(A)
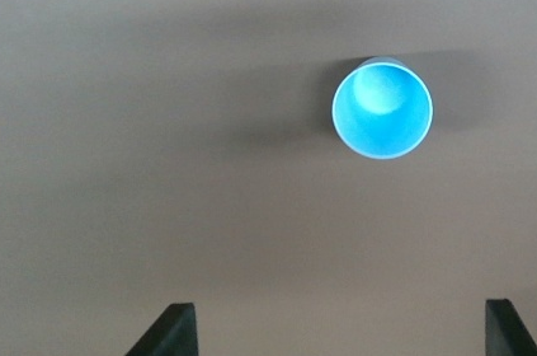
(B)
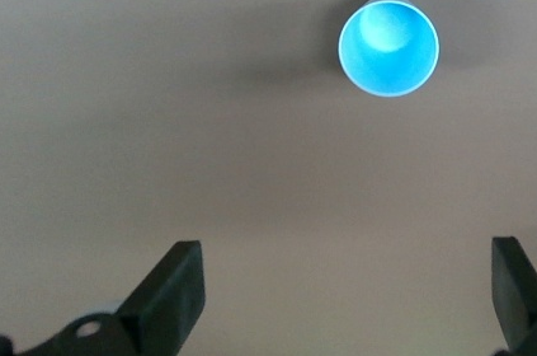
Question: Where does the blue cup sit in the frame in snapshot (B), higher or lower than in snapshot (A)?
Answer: higher

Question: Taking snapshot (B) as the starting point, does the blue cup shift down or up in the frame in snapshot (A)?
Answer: down

